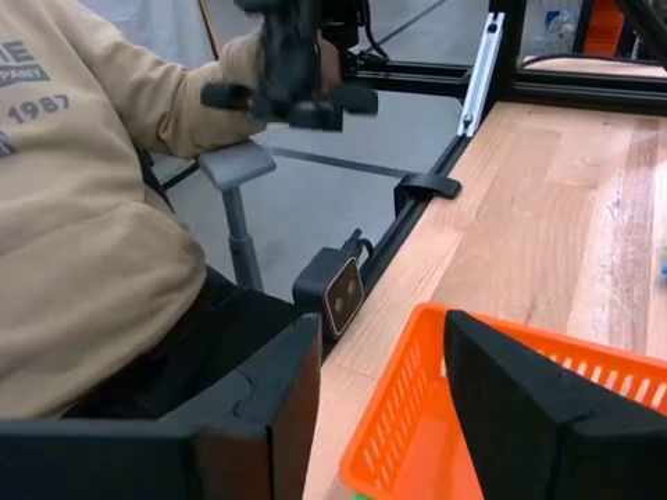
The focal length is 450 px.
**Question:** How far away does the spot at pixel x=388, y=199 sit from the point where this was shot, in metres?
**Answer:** 1.930

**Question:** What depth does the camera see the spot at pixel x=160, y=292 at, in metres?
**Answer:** 0.519

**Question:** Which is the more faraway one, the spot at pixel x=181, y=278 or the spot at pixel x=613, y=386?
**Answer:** spot at pixel x=181, y=278

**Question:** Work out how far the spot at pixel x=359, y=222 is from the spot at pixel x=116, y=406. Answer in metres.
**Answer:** 1.430

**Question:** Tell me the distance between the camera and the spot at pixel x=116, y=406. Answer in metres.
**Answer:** 0.460

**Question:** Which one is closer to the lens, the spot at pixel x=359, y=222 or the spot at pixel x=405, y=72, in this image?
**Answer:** spot at pixel x=405, y=72

